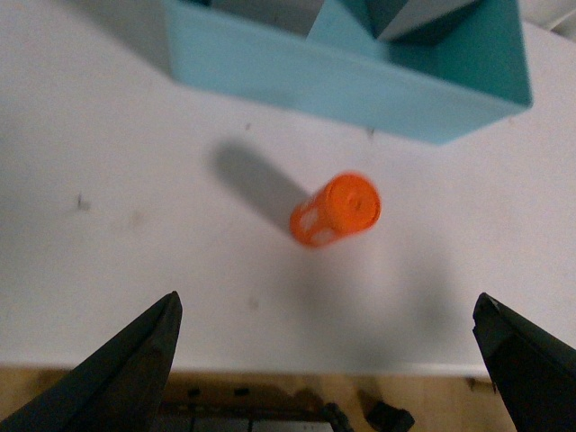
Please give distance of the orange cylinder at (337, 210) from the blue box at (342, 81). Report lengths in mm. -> 116 mm
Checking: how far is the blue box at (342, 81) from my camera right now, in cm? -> 29.3 cm
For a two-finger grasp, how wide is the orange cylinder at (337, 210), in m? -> 0.039 m
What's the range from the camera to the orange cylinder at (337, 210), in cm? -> 24.9 cm
